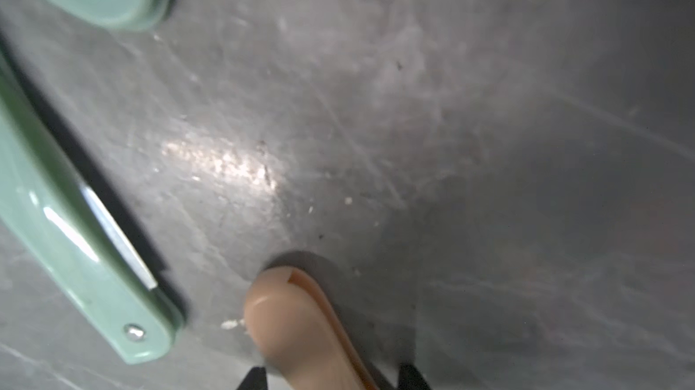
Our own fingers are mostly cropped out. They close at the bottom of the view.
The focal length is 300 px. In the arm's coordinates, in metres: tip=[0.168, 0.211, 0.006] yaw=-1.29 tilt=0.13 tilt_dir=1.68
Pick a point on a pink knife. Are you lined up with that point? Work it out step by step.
Pink knife: at (297, 337)
Going straight down, the gripper lands at: (323, 384)
Offset right in the picture ≈ -0.007 m
Offset up in the picture ≈ 0.024 m
Picture right, in the arm's axes = (cos(yaw), sin(yaw)) = (cos(-1.29), sin(-1.29)) = (0.277, -0.961)
Picture up, in the arm's axes = (-sin(yaw), cos(yaw)) = (0.961, 0.277)
Move = offset right × picture right + offset up × picture up = -0.007 × (0.277, -0.961) + 0.024 × (0.961, 0.277) = (0.021, 0.013) m
New position = tip + move = (0.168, 0.211) + (0.021, 0.013) = (0.189, 0.224) m
Length of the move = √(0.021² + 0.013²) = 0.025 m
Lined up (within 0.02 m)? 0.025 ≥ 0.02, so no
